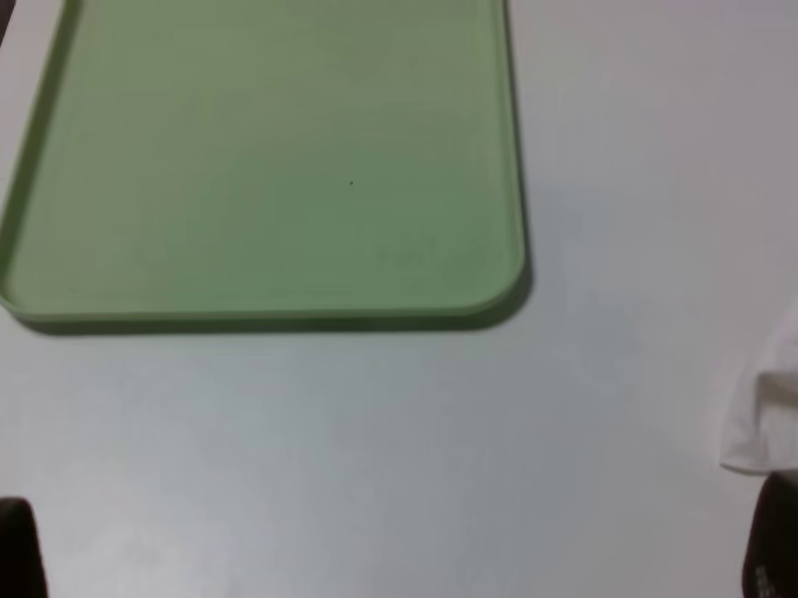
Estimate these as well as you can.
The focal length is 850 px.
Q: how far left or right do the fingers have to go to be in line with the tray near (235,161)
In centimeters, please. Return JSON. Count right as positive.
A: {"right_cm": -6.3}
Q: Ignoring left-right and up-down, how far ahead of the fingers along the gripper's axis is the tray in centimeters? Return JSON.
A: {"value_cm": 31.8}
